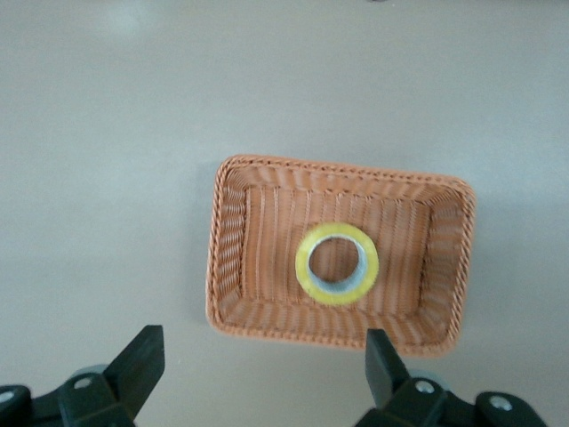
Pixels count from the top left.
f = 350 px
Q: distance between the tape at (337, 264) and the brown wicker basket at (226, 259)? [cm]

Straight-line distance, the tape at (337, 264) to the brown wicker basket at (226, 259): 16.5 centimeters.

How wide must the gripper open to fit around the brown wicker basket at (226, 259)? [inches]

Width-wise, the brown wicker basket at (226, 259) comes in at 9.6 inches.

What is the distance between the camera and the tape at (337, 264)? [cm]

The z-distance from the camera to the tape at (337, 264) is 51.9 centimeters.

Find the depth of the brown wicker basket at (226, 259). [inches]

The estimated depth of the brown wicker basket at (226, 259) from the camera is 19.2 inches.

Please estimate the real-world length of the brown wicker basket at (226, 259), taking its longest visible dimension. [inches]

The length of the brown wicker basket at (226, 259) is about 13.7 inches.

